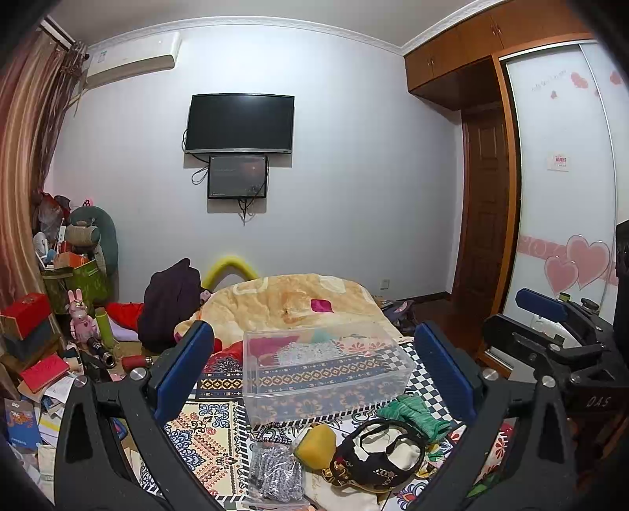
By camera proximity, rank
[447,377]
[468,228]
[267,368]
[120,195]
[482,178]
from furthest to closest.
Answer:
[468,228] → [482,178] → [120,195] → [267,368] → [447,377]

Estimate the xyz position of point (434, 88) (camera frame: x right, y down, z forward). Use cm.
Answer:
(105.5, -145.9, 156.5)

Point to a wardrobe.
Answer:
(566, 220)

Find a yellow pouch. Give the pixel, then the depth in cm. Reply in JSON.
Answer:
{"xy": [317, 442], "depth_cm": 21.5}

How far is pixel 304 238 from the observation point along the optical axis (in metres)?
1.773

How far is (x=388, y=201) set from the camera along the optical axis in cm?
191.5

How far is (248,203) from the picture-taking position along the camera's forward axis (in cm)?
160.1

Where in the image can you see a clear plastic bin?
[326, 370]

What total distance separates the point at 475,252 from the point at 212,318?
2.277m

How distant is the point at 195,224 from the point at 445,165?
2.289m

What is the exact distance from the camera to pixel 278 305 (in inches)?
35.80

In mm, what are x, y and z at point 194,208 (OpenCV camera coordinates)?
(-824, -312, 1489)

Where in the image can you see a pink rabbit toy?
[81,315]

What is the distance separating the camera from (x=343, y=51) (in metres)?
1.510

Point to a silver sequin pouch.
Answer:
(277, 474)

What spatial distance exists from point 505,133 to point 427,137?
2.588ft

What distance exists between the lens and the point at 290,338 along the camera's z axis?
0.430 meters

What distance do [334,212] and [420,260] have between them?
39.33 inches

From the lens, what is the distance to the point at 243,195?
1.505 m

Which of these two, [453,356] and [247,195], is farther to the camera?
[247,195]

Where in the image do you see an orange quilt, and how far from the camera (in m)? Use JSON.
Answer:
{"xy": [299, 299], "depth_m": 0.941}

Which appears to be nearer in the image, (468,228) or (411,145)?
(411,145)

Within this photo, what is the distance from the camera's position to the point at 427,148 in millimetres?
1933
